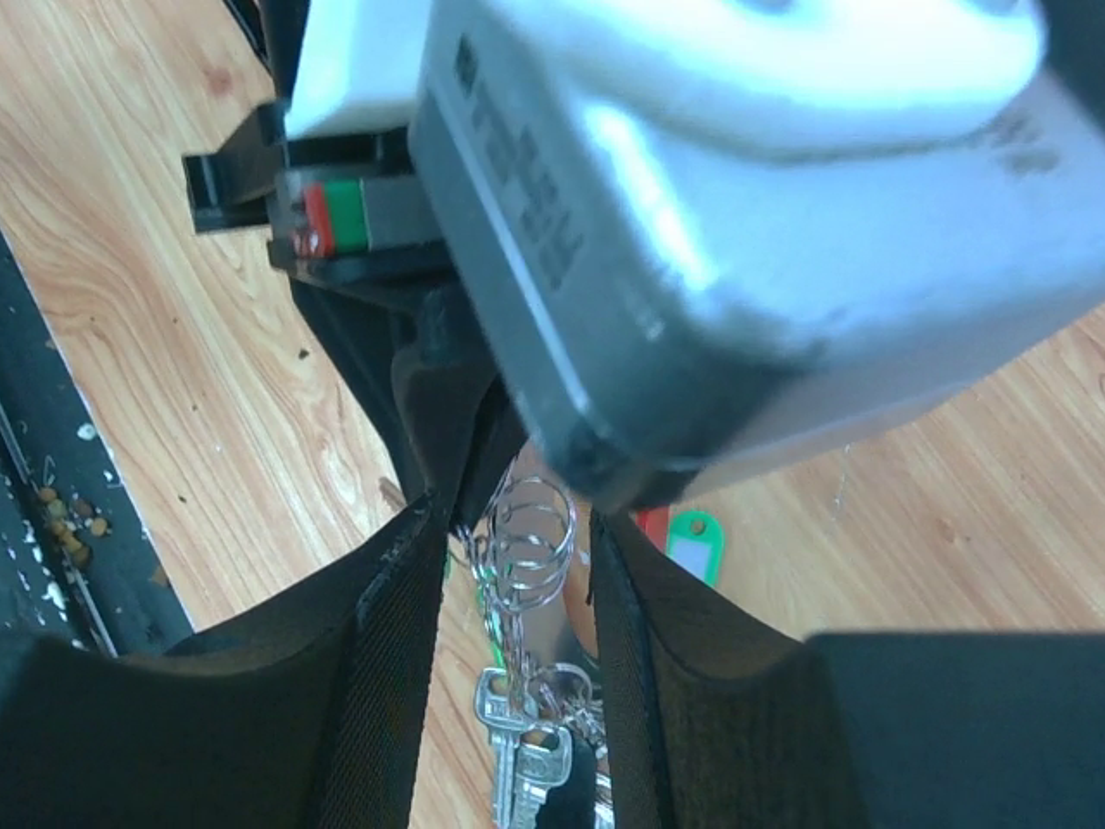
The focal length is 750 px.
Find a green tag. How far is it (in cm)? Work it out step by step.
Position in the image: (696, 536)
Endpoints: (667, 541), (723, 552)
Span in the image = sqrt((723 - 667)^2 + (552 - 541)^2) = 57 px
Actual span: about 2.2 cm
Depth = focal length * actual span / span in the image = 750 * 2.2 / 57 = 28.9 cm
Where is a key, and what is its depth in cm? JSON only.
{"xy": [544, 764], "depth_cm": 23.6}
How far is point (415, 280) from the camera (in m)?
0.093
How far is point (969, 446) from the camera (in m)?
0.297
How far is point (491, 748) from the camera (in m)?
0.264
